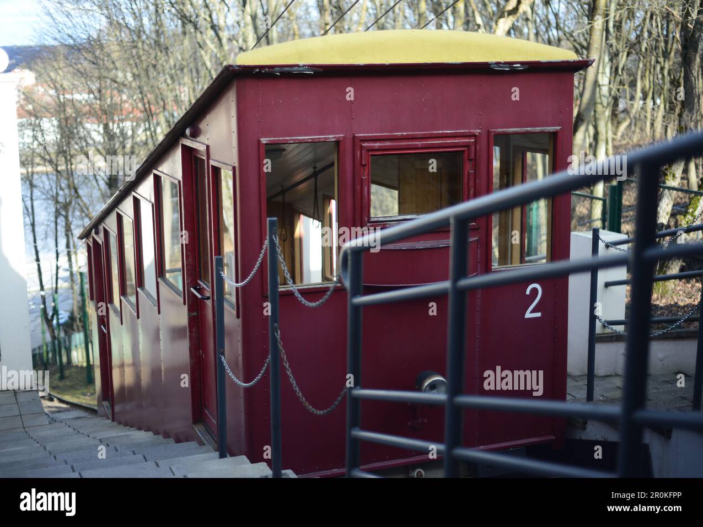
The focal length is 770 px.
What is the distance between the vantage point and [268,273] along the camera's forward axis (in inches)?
174

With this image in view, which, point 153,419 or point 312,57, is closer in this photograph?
point 312,57

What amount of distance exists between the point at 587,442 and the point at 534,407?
464 cm

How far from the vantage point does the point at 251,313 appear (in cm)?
515

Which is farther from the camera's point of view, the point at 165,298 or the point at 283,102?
the point at 165,298

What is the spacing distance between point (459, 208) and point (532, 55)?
3.87m

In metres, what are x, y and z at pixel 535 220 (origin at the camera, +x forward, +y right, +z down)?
(8.47, 2.02, -0.48)

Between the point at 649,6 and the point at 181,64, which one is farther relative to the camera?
the point at 181,64

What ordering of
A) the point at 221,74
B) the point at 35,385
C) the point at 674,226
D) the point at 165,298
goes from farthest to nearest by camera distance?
1. the point at 674,226
2. the point at 35,385
3. the point at 165,298
4. the point at 221,74

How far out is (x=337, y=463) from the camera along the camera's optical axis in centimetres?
549

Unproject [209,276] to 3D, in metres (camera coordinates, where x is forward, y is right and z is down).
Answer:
(6.15, -1.14, 0.10)

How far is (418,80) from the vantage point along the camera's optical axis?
5.27m

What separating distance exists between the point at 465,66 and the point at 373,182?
3.33 ft

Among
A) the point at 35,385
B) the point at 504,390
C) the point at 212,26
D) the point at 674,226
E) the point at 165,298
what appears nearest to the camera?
the point at 504,390

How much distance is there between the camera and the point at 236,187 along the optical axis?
16.5 feet

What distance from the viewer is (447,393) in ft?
7.21

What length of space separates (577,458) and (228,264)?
3.18 meters

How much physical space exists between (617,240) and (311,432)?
3817mm

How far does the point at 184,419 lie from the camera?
276 inches

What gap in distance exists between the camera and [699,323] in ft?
16.1

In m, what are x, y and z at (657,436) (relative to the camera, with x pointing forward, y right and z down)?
(5.40, 2.14, 1.22)

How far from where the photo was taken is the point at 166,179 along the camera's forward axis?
7.22 metres
